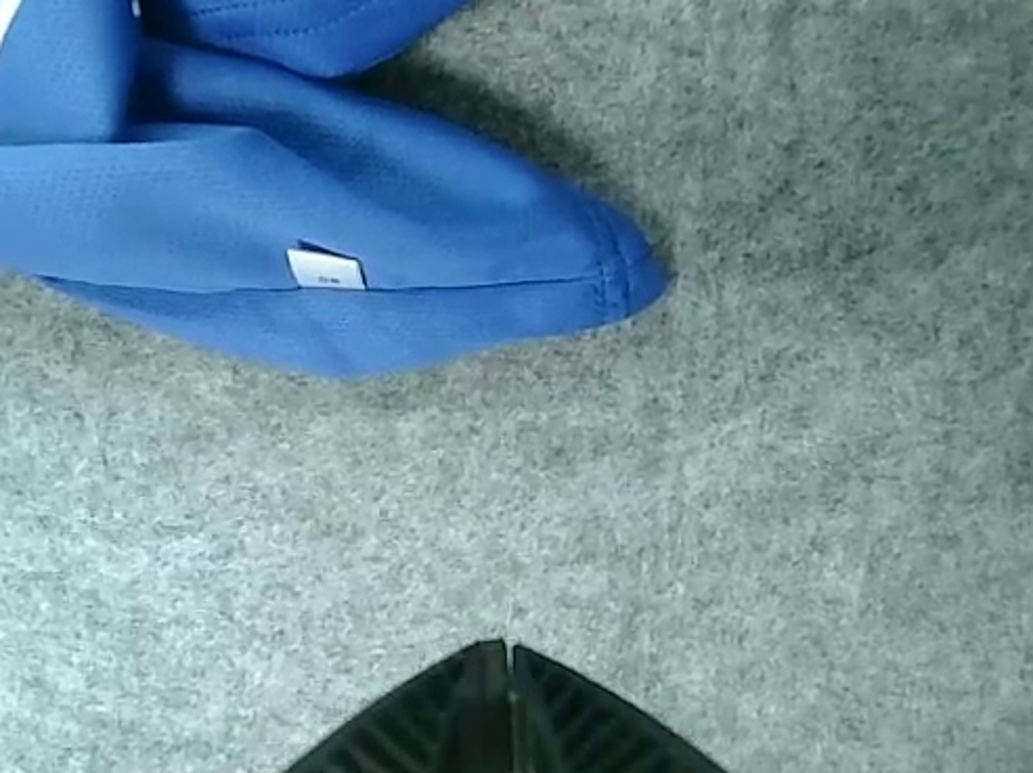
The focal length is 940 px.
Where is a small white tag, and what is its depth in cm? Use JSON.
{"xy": [325, 271], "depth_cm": 19.2}
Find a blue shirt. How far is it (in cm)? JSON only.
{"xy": [317, 189], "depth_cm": 17.8}
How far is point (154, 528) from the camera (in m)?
0.247
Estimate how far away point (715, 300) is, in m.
0.218
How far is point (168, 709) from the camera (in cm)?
26.0
